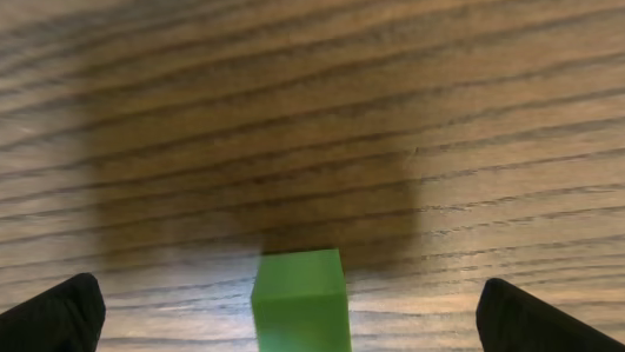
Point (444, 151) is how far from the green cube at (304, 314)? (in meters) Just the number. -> 0.068
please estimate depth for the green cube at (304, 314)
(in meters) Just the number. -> 0.105
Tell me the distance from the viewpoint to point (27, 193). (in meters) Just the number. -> 0.126
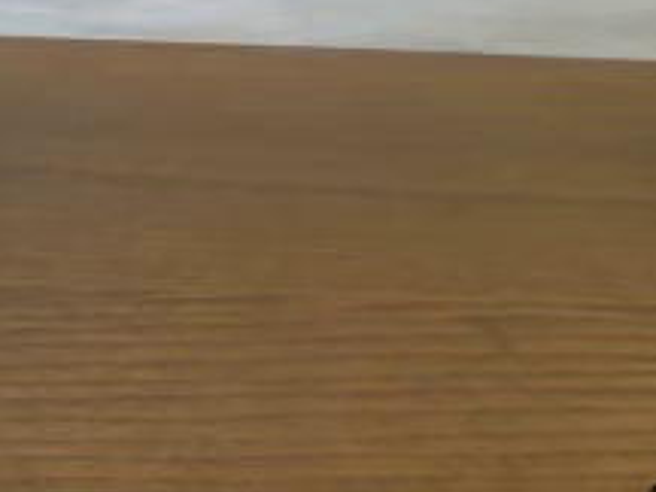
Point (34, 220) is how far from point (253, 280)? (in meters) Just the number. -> 0.105
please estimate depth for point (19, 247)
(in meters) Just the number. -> 0.420
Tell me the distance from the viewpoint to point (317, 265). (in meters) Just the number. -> 0.439
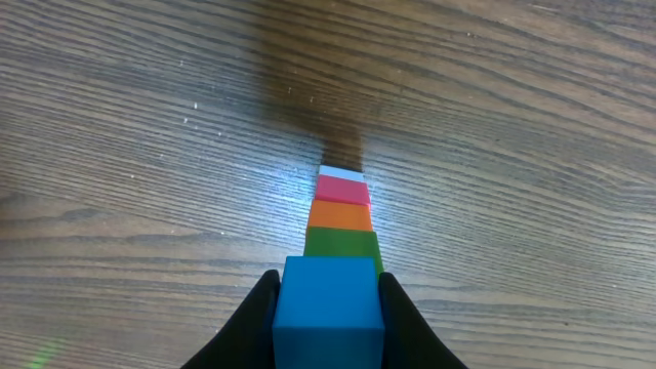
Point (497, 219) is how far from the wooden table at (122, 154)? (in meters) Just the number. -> 0.231
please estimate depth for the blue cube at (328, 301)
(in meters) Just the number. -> 0.078
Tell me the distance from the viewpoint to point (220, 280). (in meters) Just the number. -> 0.229
